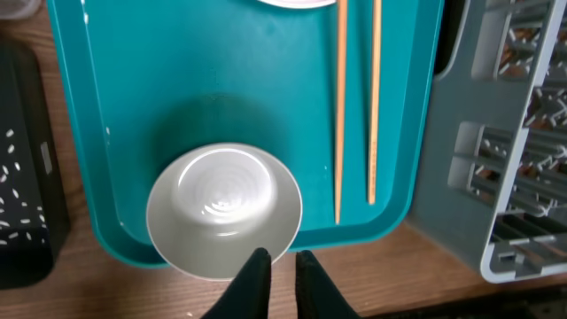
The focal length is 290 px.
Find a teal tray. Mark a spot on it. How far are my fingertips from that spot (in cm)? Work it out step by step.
Where the fingertips would meet: pixel (281, 262), depth: about 9.5 cm
Teal tray: pixel (191, 73), depth: about 23.2 cm
Ahead = object depth - fingertip depth = 23.2 - 9.5 = 13.7 cm
Right of the fingertips: about -7.4 cm
Down from the fingertips: about -10.4 cm
Straight-line distance = sqrt(ahead^2 + right^2 + down^2) = sqrt(13.7^2 + (-7.4)^2 + (-10.4)^2) = 18.7 cm
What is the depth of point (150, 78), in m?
0.227
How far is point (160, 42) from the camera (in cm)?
22.1
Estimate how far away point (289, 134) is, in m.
0.265
